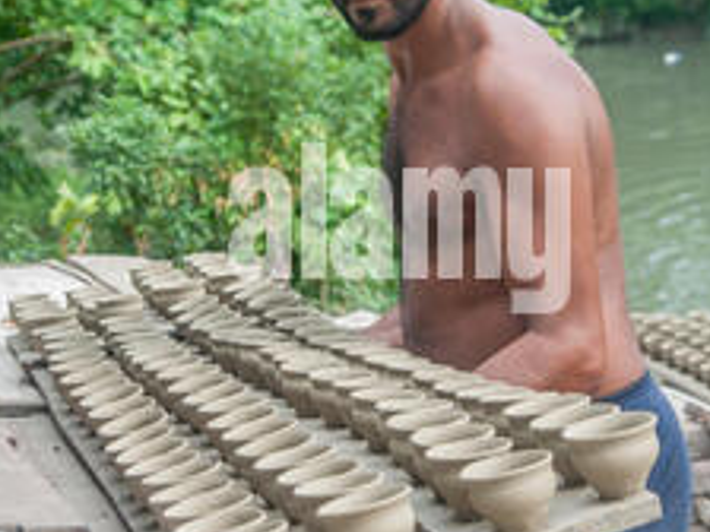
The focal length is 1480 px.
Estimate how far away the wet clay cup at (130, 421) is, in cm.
280.7
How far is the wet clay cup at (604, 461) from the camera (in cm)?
215.4
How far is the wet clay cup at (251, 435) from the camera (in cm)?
257.2
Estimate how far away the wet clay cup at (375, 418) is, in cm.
259.4
